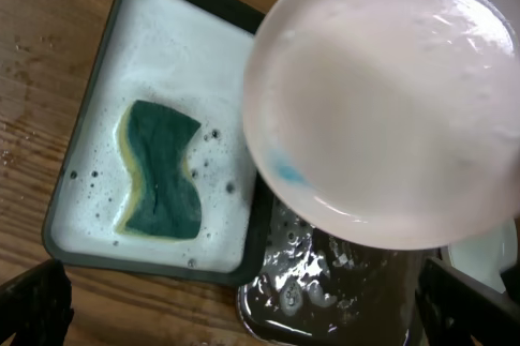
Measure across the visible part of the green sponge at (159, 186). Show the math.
Real span: about 11.0 cm
Opposite edges: (159, 236), (160, 105)
Apparent span = sqrt((160 - 159)^2 + (236 - 105)^2) = 131 px
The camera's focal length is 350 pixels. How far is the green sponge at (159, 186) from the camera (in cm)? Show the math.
Distance from the camera = focal length * real span / apparent span = 350 * 11.0 / 131 = 29.4 cm
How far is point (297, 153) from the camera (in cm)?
23.9
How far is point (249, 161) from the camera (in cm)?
36.5
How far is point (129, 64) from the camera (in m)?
0.320
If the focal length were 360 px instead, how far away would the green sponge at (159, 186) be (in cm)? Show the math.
Distance from the camera = focal length * real span / apparent span = 360 * 11.0 / 131 = 30.2 cm
